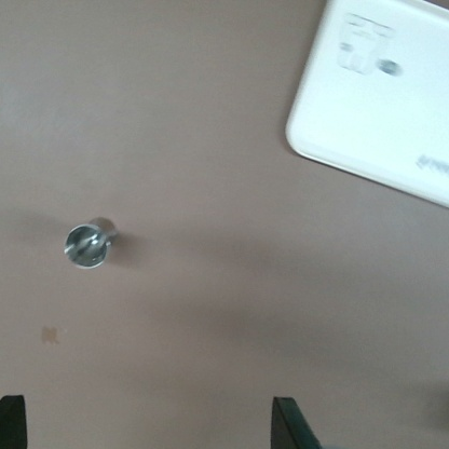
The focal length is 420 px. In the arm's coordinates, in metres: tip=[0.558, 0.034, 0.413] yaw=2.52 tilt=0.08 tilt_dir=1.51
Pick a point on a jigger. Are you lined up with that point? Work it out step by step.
Jigger: pixel (87, 243)
Where the gripper would land: (154, 261)
Error right in the picture ≈ -0.071 m
Error up in the picture ≈ 0.039 m
Picture right, in the arm's axes = (cos(yaw), sin(yaw)) = (cos(2.52), sin(2.52)) = (-0.813, 0.582)
Picture up, in the arm's axes = (-sin(yaw), cos(yaw)) = (-0.582, -0.813)
Move = error right * picture right + error up * picture up = -0.071 * (-0.813, 0.582) + 0.039 * (-0.582, -0.813) = (0.035, -0.073) m
New position = tip + move = (0.558, 0.034) + (0.035, -0.073) = (0.593, -0.039) m
Length of the move = sqrt(0.035^2 + (-0.073)^2) = 0.081 m
Lined up (within 0.02 m)? 0.081 >= 0.02, so no
